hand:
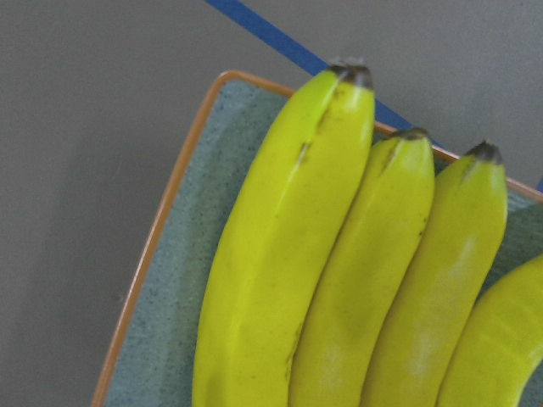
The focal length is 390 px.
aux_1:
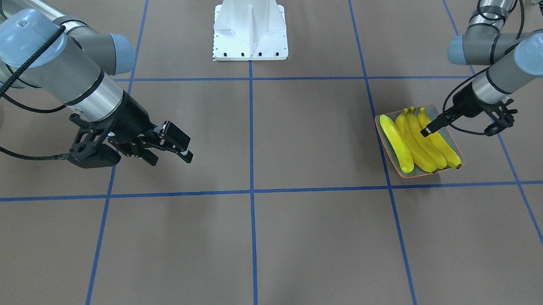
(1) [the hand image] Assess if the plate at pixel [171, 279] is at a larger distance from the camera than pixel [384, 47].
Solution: Nope
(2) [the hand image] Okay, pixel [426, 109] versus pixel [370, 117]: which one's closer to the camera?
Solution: pixel [370, 117]
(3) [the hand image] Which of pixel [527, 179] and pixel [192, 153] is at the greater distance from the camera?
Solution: pixel [527, 179]
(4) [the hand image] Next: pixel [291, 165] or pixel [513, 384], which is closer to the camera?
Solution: pixel [291, 165]
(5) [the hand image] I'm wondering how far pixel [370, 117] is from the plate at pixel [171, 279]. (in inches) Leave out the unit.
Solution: 3.8
